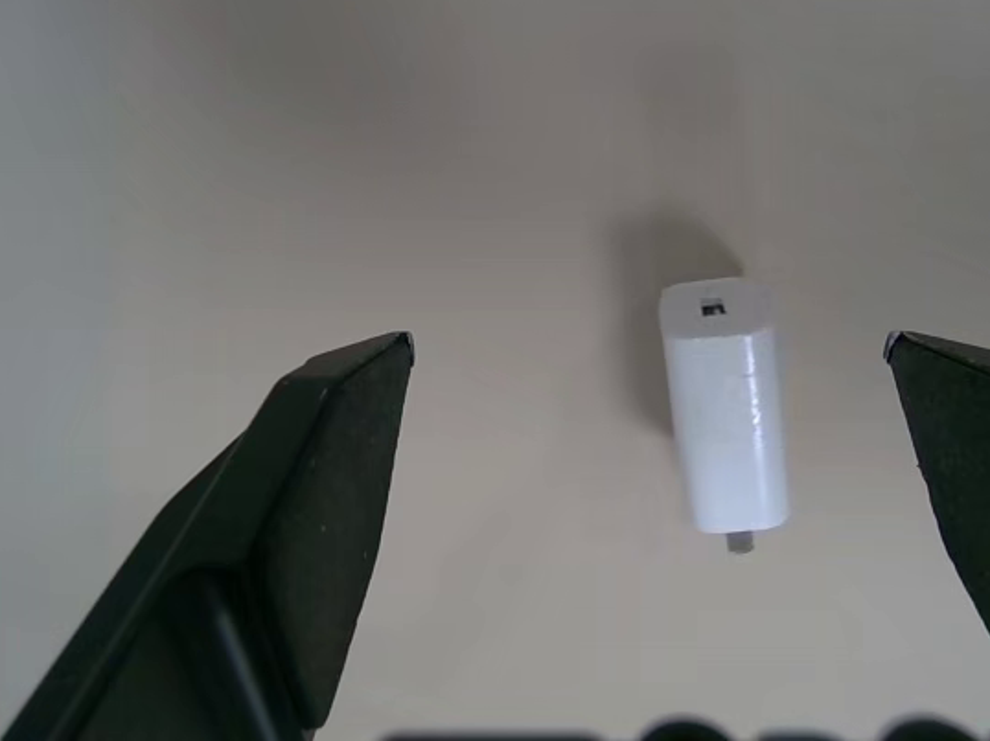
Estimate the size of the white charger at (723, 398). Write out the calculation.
Actual span ≈ 5.8 cm
Edges: (712, 279), (739, 552)
Span in the image = √((739 − 712)² + (552 − 279)²) = 274 px
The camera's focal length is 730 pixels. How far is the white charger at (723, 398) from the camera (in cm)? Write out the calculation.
Depth = focal length × actual span ÷ span in the image = 730 × 5.8 ÷ 274 = 15.5 cm
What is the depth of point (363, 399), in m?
0.082
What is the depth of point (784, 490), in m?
0.153
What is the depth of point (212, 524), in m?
0.061
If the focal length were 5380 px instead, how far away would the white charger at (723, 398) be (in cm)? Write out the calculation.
Depth = focal length × actual span ÷ span in the image = 5380 × 5.8 ÷ 274 = 113.9 cm
